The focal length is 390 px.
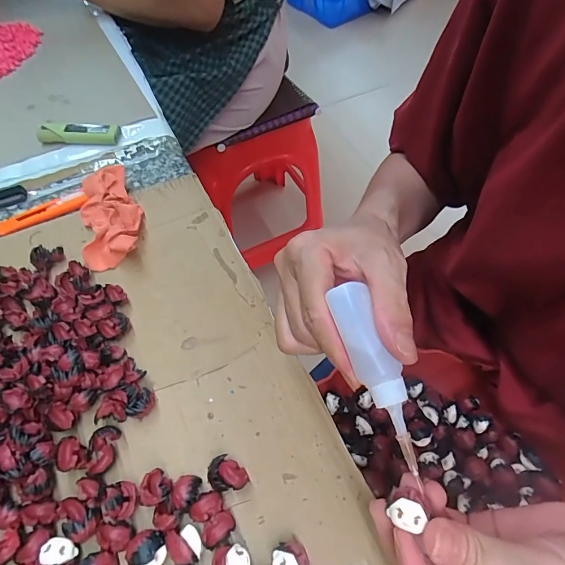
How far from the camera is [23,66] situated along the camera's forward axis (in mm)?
476

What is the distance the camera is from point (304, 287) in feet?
0.675

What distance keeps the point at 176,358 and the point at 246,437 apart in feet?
0.243

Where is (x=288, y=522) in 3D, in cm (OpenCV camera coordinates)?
(0.3, 13.7, 22.2)

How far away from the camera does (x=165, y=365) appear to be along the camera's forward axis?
0.271 metres

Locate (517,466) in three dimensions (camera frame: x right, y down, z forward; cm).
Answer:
(20.5, 16.1, 33.8)

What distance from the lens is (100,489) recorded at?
22.1 cm

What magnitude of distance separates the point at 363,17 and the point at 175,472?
215.2 centimetres

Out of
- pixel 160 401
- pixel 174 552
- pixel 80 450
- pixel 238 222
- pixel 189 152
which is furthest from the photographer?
pixel 238 222

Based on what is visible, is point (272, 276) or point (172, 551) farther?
point (272, 276)

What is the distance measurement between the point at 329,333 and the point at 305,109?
0.709 metres

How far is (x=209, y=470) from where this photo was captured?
0.226 metres

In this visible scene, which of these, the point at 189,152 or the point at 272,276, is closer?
the point at 189,152

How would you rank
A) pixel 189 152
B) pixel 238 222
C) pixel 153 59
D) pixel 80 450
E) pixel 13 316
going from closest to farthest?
pixel 80 450
pixel 13 316
pixel 153 59
pixel 189 152
pixel 238 222

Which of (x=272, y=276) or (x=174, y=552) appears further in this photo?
(x=272, y=276)

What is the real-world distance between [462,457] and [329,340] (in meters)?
0.230

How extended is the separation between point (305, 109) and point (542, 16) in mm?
631

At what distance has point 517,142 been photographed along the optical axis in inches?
9.70

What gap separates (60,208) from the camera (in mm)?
348

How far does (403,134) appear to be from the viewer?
363mm

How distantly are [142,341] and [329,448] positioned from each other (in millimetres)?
149

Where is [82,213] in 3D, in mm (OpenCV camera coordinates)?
(-174, -60, 337)

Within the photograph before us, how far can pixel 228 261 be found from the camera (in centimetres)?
31.9
